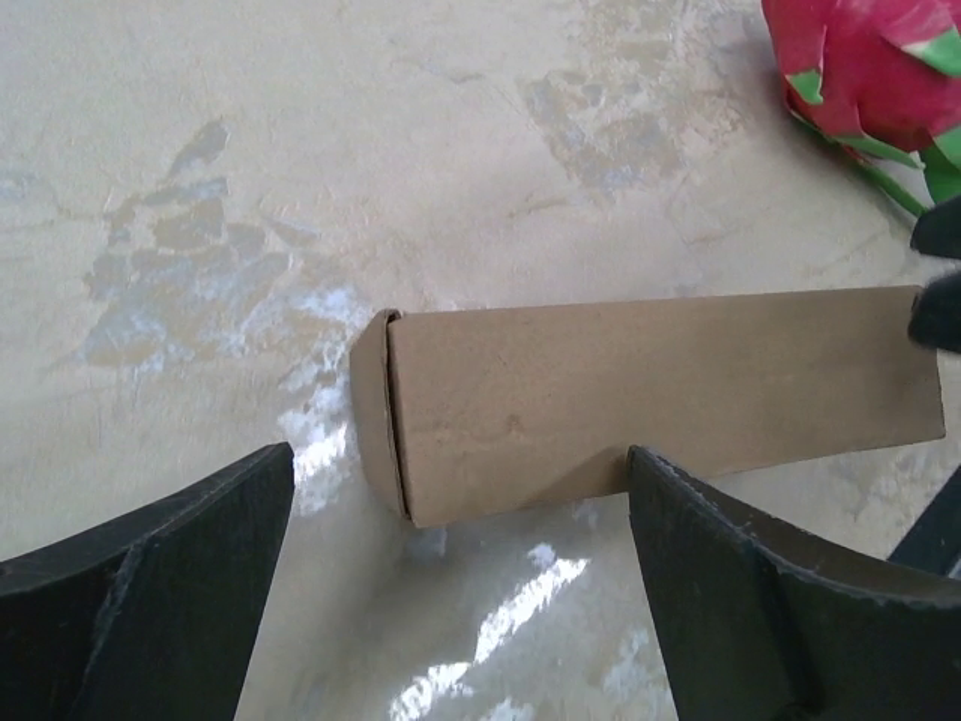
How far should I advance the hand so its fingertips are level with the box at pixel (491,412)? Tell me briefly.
The box: 0.7 cm.
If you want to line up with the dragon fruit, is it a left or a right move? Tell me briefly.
Right, judging by the image.
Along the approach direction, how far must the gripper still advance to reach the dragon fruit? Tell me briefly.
The dragon fruit is 22.4 cm ahead.
